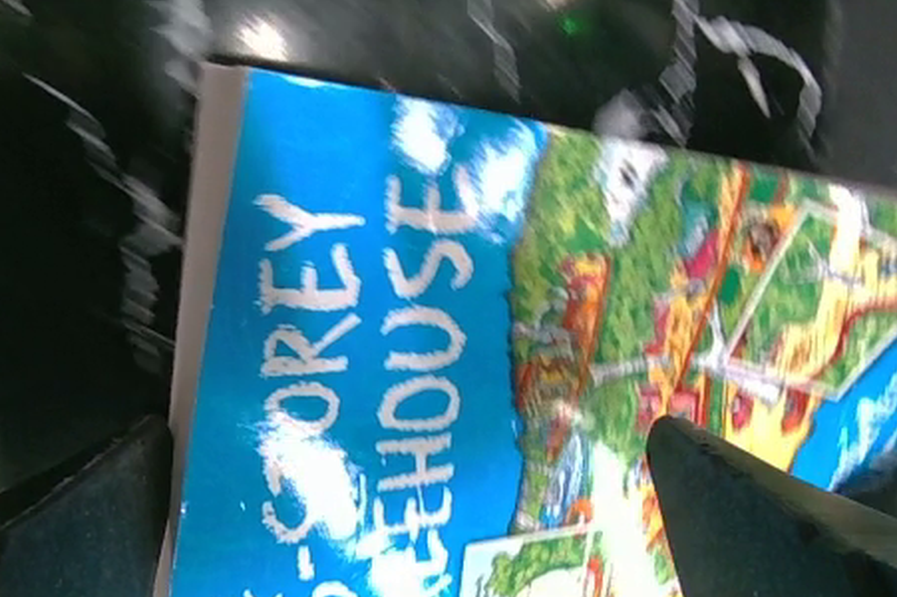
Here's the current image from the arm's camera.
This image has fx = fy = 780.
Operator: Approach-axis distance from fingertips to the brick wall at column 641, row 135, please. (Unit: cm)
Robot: Can't see any brick wall.
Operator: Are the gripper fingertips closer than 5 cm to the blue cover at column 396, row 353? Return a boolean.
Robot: True
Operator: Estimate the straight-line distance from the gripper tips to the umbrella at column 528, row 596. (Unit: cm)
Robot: No umbrella in this image.
